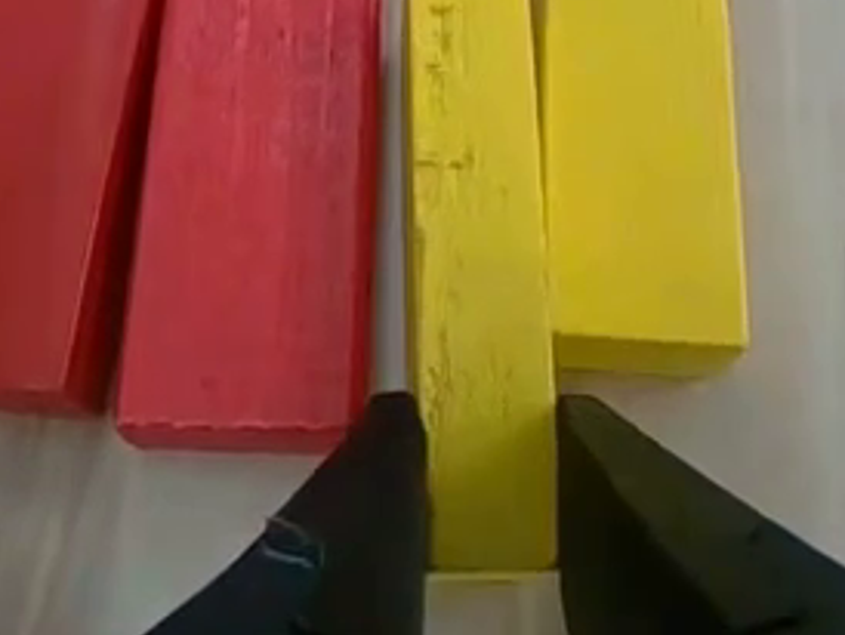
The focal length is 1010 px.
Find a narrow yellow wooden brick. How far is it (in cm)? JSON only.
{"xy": [479, 235], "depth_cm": 11.1}
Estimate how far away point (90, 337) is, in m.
0.119
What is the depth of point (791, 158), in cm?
14.5
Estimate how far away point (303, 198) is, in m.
0.122
